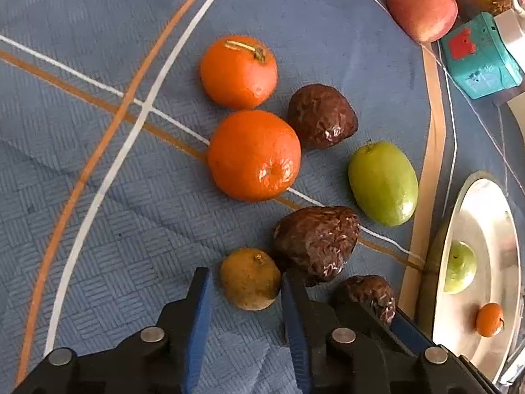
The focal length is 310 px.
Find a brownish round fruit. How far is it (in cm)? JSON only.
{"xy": [248, 273], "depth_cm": 11.9}
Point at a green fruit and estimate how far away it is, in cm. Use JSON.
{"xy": [382, 175], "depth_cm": 14.9}
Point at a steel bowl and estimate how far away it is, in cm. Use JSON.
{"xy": [480, 221], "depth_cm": 25.0}
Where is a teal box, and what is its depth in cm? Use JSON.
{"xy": [480, 64], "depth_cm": 24.6}
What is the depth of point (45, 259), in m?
0.102
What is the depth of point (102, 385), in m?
0.061
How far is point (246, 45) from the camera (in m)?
0.123
